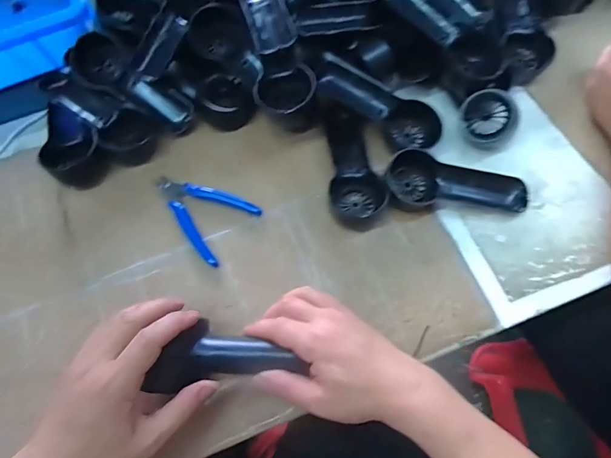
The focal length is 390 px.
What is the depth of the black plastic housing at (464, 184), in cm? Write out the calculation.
Edge pixels: (387, 168), (526, 208)
Actual size ≈ 15.5 cm
Size in the image = sqrt((526 - 387)^2 + (208 - 168)^2) = 145 px
Depth = focal length * actual size / size in the image = 390 * 15.5 / 145 = 41.7 cm
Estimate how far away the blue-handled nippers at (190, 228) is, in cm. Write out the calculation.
Edge pixels: (158, 181), (261, 214)
Actual size ≈ 11.9 cm
Size in the image = sqrt((261 - 158)^2 + (214 - 181)^2) = 108 px
Depth = focal length * actual size / size in the image = 390 * 11.9 / 108 = 43.0 cm
